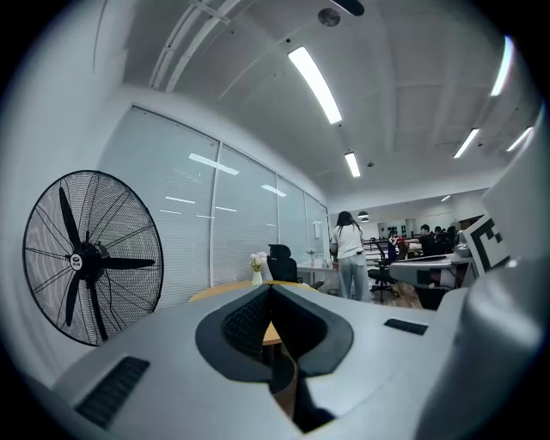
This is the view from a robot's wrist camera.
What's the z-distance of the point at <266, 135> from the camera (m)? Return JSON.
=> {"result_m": 2.23}
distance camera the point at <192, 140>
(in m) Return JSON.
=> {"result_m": 1.14}
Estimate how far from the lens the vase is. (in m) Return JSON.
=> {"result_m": 0.89}
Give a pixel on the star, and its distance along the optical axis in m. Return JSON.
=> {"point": null, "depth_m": null}
